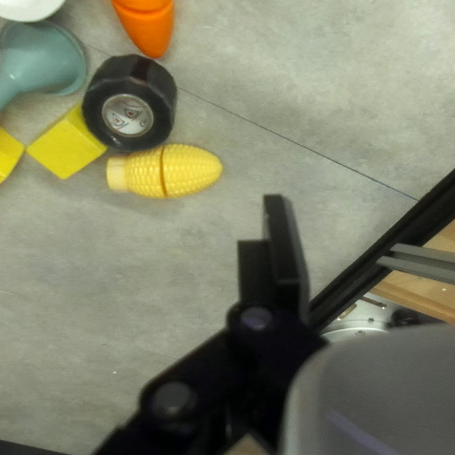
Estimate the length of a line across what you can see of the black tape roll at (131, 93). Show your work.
Real size ≈ 5.3 cm
Edges: (87, 88), (173, 117)
Apparent size = √((173 − 87)² + (117 − 88)²) = 91 px
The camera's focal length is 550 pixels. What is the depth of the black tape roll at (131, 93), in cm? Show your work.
Distance from the camera = focal length × real size ÷ apparent size = 550 × 5.3 ÷ 91 = 32.0 cm
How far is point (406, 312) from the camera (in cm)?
50.0
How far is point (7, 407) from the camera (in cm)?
67.0
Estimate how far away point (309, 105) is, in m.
0.36
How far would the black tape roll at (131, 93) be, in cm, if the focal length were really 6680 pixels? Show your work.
Distance from the camera = focal length × real size ÷ apparent size = 6680 × 5.3 ÷ 91 = 389.1 cm
